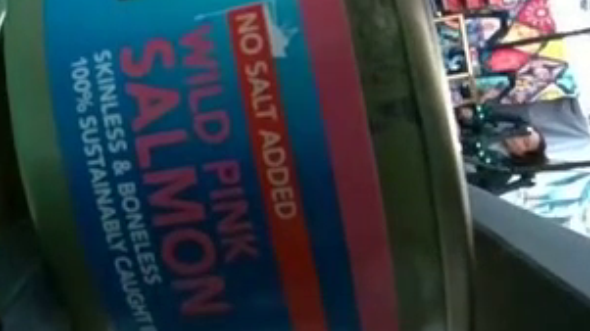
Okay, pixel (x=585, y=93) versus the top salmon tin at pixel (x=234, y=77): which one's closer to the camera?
top salmon tin at pixel (x=234, y=77)
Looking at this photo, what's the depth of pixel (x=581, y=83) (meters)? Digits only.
4.207
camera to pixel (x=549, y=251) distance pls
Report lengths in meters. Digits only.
0.082
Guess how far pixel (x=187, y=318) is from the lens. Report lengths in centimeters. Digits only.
7.8
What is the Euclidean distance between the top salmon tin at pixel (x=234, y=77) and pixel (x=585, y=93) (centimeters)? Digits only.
451.0
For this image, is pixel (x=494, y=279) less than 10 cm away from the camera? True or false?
True
